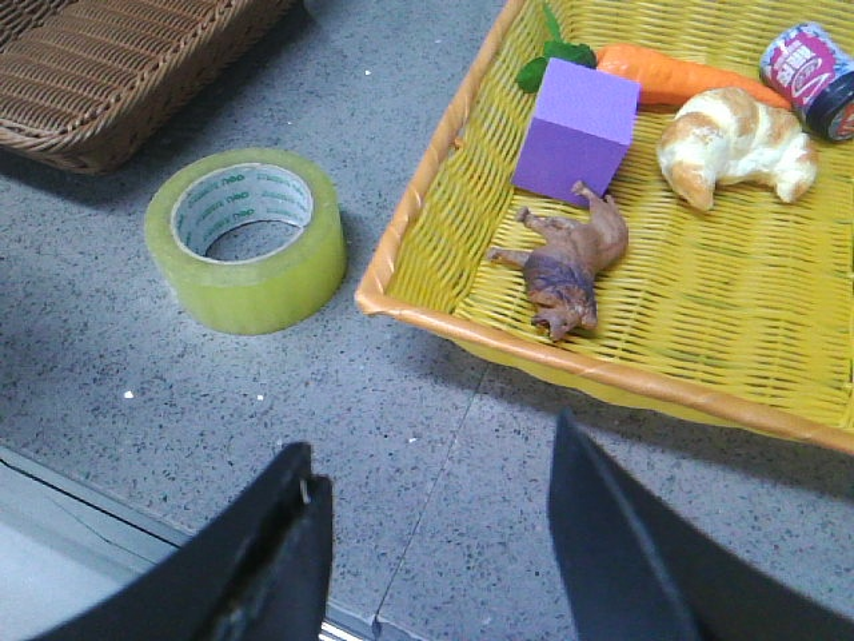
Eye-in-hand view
Operator: Suppose I mirror this picture across its vertical axis. Would the tape then appear on the right or left?
a. left
b. right
Robot: b
Operator: If the gripper is at the image centre, which way, left or right, must it move in the image to get away from the yellow basket seen at x=725, y=330?
a. left
b. right
Robot: a
Operator: If this photo were printed mirror-reversed across a two-page spread, which page would the yellow basket seen at x=725, y=330 be on, right or left?
a. right
b. left
Robot: b
